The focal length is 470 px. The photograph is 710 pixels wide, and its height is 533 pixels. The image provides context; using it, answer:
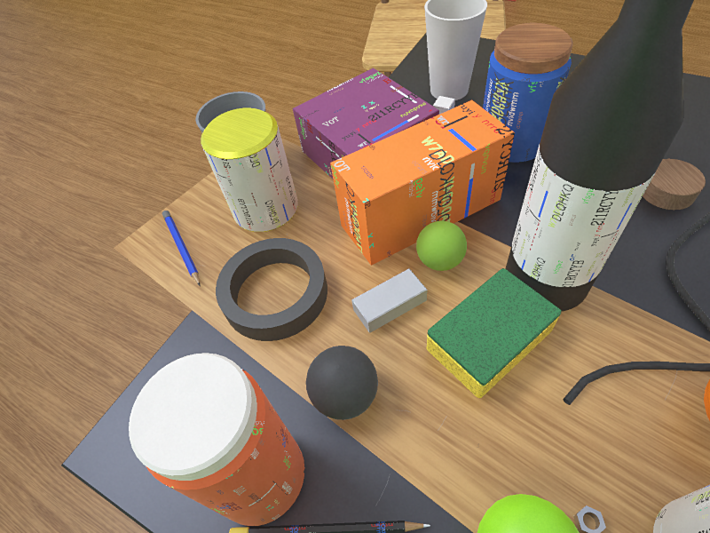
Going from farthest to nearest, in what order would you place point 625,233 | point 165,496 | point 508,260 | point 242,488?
point 625,233, point 508,260, point 165,496, point 242,488

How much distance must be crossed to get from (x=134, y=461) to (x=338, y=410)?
17.5 centimetres

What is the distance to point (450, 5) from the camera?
1.891ft

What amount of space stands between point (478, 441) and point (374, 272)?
0.182m

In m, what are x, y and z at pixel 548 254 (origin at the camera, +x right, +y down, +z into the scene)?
(0.151, -0.009, 0.365)

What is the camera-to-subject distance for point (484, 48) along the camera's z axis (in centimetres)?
68.7

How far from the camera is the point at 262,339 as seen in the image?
0.428m

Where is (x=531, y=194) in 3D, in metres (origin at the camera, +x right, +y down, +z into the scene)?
(0.132, -0.054, 0.352)

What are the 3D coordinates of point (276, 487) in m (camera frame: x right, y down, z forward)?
(-0.050, 0.140, 0.298)

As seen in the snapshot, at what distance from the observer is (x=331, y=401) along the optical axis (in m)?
0.343

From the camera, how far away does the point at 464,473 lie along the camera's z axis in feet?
1.141

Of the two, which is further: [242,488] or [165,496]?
[165,496]

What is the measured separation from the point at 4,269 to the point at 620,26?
202.0 centimetres

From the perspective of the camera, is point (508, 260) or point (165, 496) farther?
point (508, 260)

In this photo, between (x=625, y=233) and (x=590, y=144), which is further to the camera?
(x=625, y=233)

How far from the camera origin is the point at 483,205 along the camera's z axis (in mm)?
497

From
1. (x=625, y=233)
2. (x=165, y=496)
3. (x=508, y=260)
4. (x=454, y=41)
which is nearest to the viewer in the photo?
(x=165, y=496)

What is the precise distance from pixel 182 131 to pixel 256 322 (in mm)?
1922

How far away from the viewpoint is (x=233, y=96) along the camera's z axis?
0.540 m

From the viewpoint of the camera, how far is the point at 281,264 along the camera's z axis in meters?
0.482

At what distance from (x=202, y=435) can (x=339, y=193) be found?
0.276 metres

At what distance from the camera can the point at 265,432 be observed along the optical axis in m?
0.258

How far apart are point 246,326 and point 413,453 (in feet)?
0.576
